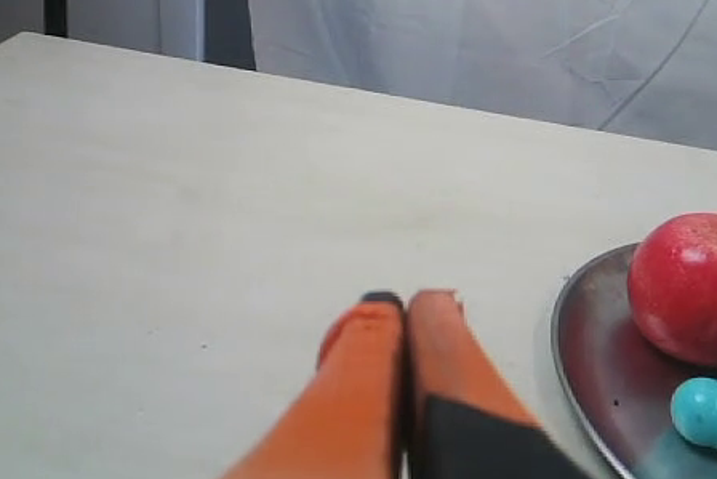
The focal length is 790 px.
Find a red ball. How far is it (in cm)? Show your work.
Location: (708, 281)
Edge pixels: (708, 213), (708, 366)
Apparent size = 366 − 213 = 153 px
True size ≈ 8.1 cm
Depth = focal length × true size / apparent size = 790 × 8.1 / 153 = 41.8 cm
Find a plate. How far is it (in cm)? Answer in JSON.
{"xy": [618, 380], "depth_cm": 41.8}
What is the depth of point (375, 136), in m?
0.65
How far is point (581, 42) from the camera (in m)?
0.85
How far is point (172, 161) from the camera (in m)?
0.57
